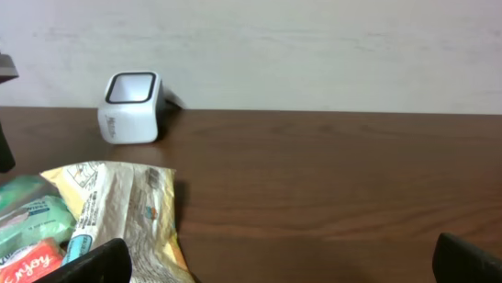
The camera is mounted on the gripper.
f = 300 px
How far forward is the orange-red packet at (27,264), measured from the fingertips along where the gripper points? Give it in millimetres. 104 mm.
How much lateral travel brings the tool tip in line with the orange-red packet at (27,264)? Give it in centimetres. 19.8 cm to the left.
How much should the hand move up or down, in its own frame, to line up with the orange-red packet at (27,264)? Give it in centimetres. 10.3 cm down.
